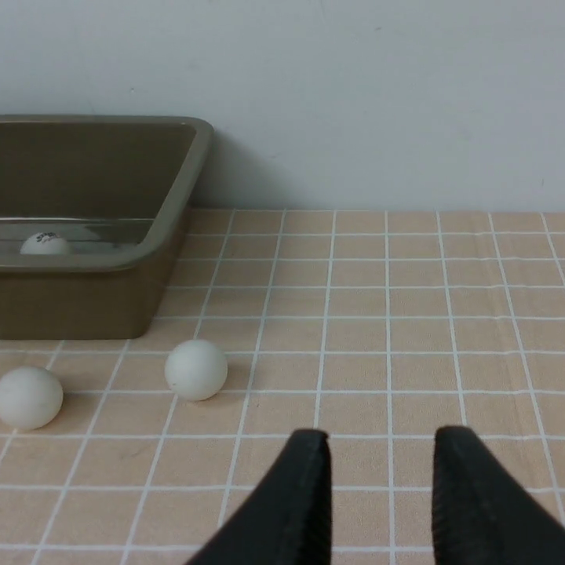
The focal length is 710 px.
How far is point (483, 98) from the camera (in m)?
0.611
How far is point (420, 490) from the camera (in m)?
0.422
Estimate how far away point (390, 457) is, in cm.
44.2
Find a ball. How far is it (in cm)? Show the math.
Position in the image: (195, 362)
Endpoints: (174, 391), (218, 348)
Apparent span = √((218 − 174)² + (391 − 348)²) = 62 px
Physical span ≈ 4.0 cm
Distance = focal length × physical span / apparent span = 710 × 4.0 / 62 = 45.8 cm
